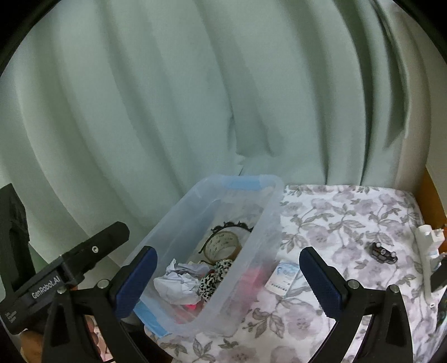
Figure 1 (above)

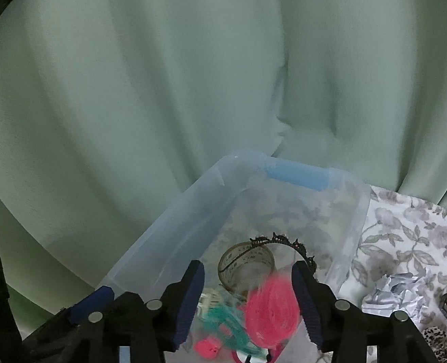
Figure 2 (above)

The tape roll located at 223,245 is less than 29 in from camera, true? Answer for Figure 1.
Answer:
yes
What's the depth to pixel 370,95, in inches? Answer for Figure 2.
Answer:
10.1
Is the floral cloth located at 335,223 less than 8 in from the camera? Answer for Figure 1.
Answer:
no
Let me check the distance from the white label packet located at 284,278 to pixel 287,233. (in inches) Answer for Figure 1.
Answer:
5.3
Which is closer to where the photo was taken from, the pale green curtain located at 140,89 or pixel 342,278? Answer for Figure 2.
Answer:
pixel 342,278
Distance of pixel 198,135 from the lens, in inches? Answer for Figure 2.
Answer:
17.5
